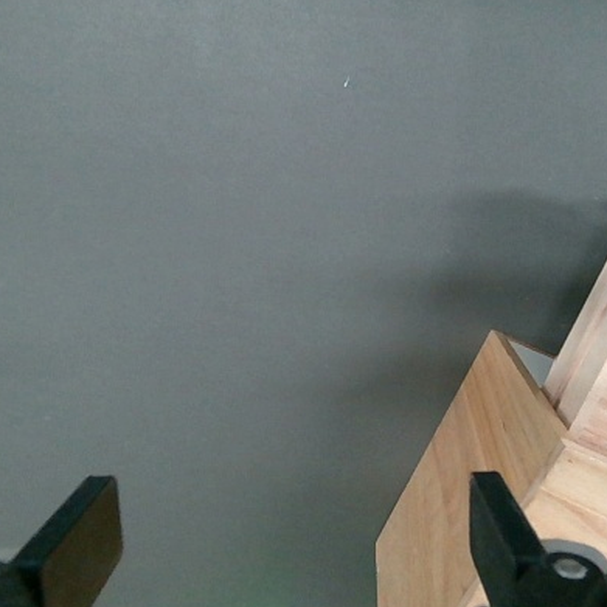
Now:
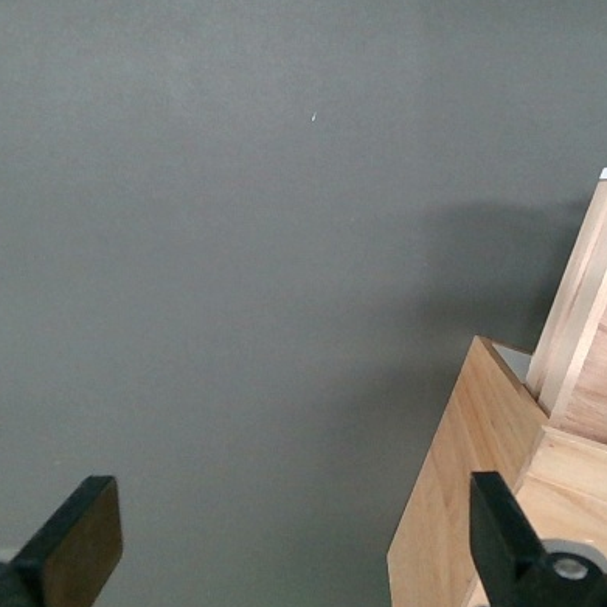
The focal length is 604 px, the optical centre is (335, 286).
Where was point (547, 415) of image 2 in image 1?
[566, 426]
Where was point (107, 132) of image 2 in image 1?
[124, 78]
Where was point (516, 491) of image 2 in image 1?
[524, 501]
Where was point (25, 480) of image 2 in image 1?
[12, 433]
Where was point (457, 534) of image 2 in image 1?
[455, 536]
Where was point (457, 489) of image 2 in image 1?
[458, 488]
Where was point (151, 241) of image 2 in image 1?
[161, 199]
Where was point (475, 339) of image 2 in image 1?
[491, 334]
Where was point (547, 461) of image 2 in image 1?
[563, 477]
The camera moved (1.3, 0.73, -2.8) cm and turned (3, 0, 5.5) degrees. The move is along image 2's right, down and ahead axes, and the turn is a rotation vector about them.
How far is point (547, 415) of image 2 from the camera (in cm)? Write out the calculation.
In image 1: (566, 426)
Lens distortion: small
Corrected for the turn = (566, 426) rotated by (-3, 0, -5.5) degrees = (583, 436)
Shift in x = 583 − 547 = 36 px
Pixels from centre = 583 − 335 = 248 px
Depth = (focal length × move right − pixels from centre × move ahead) ÷ shift = (604 × 1.3 − 248 × (-2.8)) ÷ 36 = (785.2 − (-694.4)) ÷ 36 = 1479.6 ÷ 36 = 41.1 cm
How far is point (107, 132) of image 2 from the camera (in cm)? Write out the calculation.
In image 1: (124, 78)
Lens distortion: small
Corrected for the turn = (124, 78) rotated by (-3, 0, -5.5) degrees = (110, 133)
Shift in x = 110 − 107 = 3 px, too small to triangulate
Depth ≈ 54.2 cm
